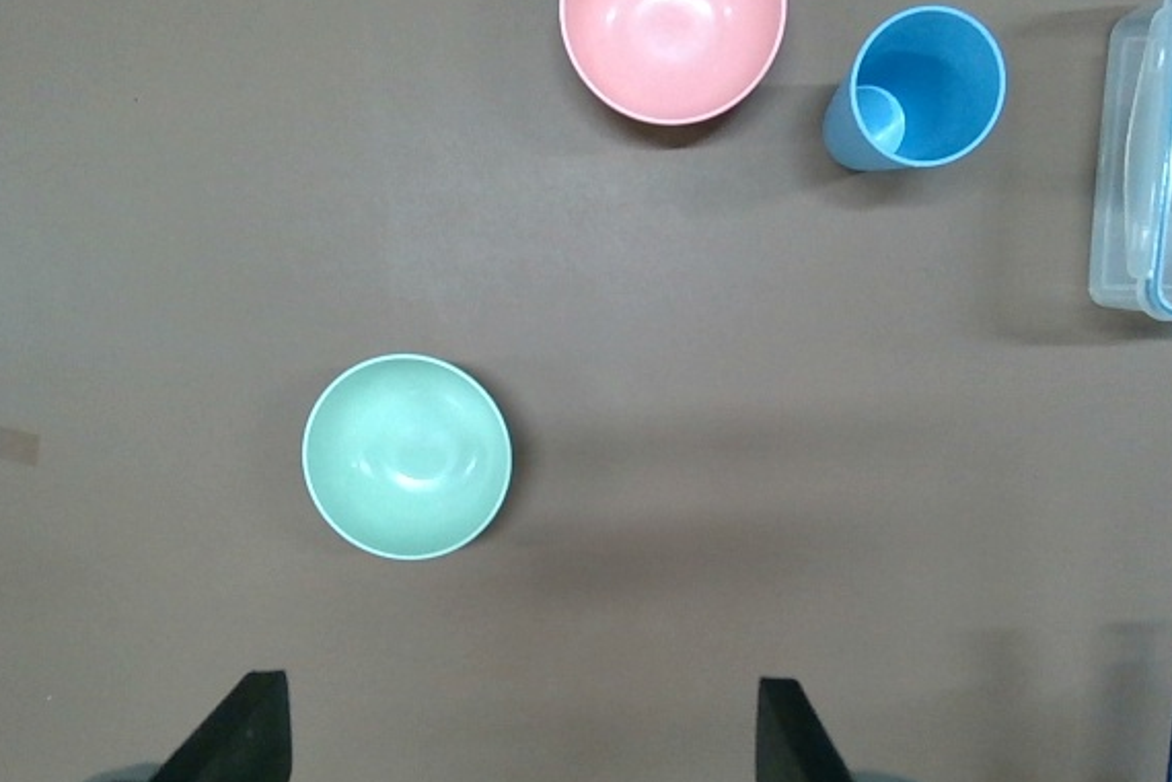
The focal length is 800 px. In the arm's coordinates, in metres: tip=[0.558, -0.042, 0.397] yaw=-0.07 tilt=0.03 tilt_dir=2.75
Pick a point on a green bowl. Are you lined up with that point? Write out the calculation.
Green bowl: at (406, 441)
Spot straight below the gripper: (579, 428)
Offset right in the image ~ -0.123 m
Offset up in the image ~ -0.009 m
Image right, in the arm's axes = (cos(yaw), sin(yaw)) = (cos(-0.07), sin(-0.07)) = (0.998, -0.070)
Image up, in the arm's axes = (-sin(yaw), cos(yaw)) = (0.070, 0.998)
Move = offset right * image right + offset up * image up = -0.123 * (0.998, -0.070) + (-0.009) * (0.070, 0.998) = (-0.123, 0.000) m
Goal = tip + move = (0.558, -0.042) + (-0.123, 0.000) = (0.435, -0.042) m
Length of the move = sqrt((-0.123)**2 + 0.000**2) = 0.123 m
Lined up (within 0.02 m)? 0.123 >= 0.02, so no
